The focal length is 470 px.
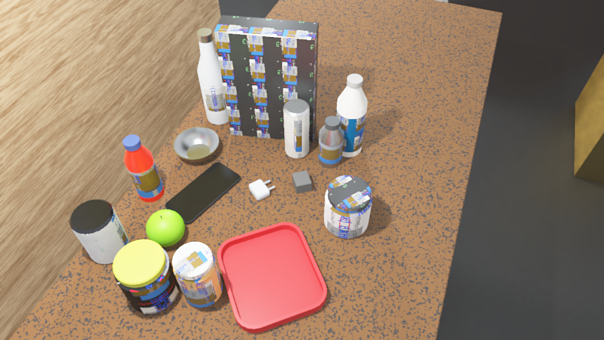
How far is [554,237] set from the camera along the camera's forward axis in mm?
1723

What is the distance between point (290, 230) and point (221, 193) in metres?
0.17

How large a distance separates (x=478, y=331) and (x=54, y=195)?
132.6cm

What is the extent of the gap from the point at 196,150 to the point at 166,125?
2.305 feet

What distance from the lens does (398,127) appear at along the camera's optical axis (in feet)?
3.63

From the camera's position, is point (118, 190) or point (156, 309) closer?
point (156, 309)

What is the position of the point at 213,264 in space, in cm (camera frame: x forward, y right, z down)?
(76.4, -14.4, 15.3)

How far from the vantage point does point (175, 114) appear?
1736mm

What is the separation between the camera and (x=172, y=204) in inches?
37.52

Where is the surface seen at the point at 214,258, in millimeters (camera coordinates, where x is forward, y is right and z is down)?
(772, -144, 145)

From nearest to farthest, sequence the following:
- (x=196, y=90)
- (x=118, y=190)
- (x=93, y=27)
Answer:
(x=93, y=27) < (x=118, y=190) < (x=196, y=90)

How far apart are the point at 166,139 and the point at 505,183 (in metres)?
1.33

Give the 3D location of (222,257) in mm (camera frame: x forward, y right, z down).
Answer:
(879, -148, 163)

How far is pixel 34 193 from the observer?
1.20m

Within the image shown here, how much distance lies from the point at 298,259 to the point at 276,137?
1.047ft

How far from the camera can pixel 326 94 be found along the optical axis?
1184 mm

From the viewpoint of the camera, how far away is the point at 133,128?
4.968 feet

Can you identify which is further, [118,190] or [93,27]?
[118,190]

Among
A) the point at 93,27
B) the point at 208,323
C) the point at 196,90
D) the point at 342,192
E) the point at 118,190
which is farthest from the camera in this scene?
the point at 196,90

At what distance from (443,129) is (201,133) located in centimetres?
56.2

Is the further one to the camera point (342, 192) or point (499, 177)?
point (499, 177)

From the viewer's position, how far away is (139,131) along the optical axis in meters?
1.55

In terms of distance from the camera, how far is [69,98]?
47.98 inches
